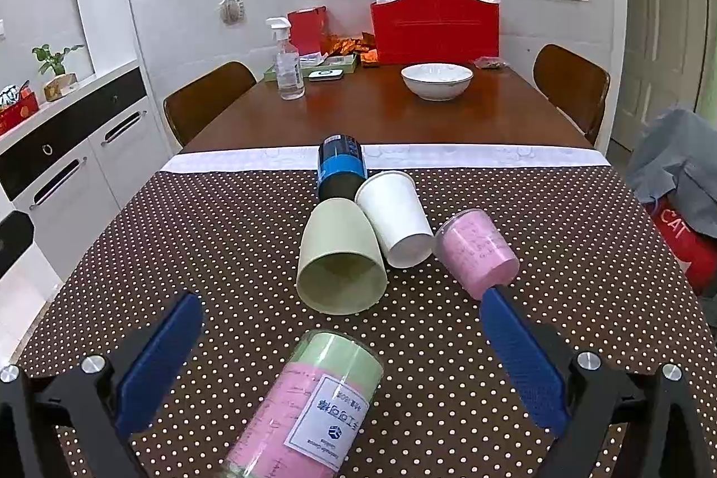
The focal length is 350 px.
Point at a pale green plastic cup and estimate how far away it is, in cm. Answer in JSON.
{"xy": [342, 265], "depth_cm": 34.3}
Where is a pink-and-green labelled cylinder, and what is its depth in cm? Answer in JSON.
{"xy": [303, 422], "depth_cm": 17.1}
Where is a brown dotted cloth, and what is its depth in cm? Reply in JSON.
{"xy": [227, 240], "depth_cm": 42.1}
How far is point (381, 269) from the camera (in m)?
0.308
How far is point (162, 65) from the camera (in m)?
1.353
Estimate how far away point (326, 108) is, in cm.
76.4
